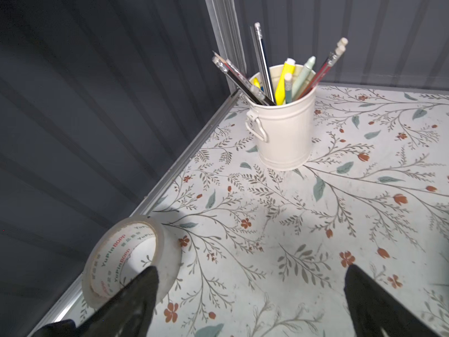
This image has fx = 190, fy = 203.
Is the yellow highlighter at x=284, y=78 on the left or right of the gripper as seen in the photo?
Right.
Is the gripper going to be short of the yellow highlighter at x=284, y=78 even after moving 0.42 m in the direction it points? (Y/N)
N.
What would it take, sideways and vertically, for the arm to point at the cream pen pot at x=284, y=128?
0.044 m to the right, then 0.022 m up.
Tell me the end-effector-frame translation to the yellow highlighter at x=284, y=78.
0.045 m to the right, then 0.074 m up, then 0.207 m forward.
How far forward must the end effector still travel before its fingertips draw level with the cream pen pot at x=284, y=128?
0.173 m.
